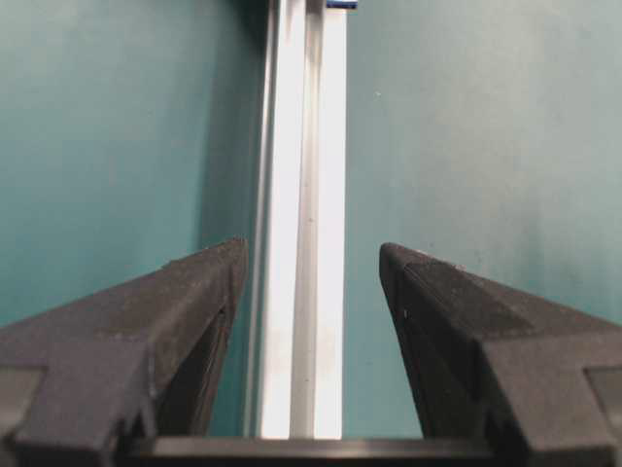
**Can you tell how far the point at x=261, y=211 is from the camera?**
0.238 metres.

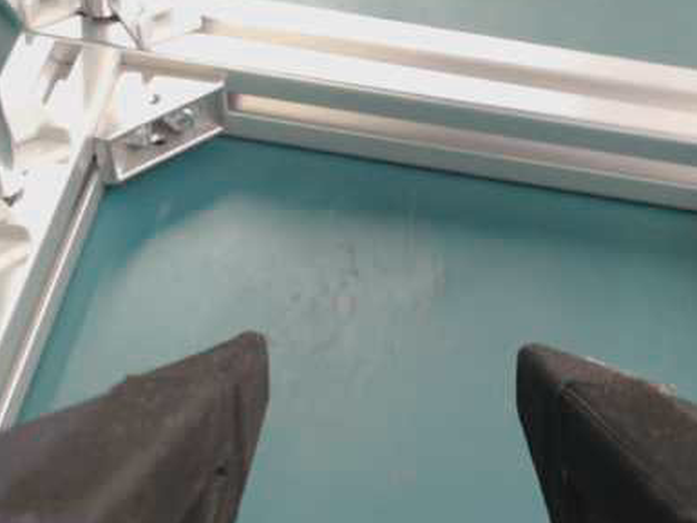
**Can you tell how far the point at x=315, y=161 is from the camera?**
0.340 metres.

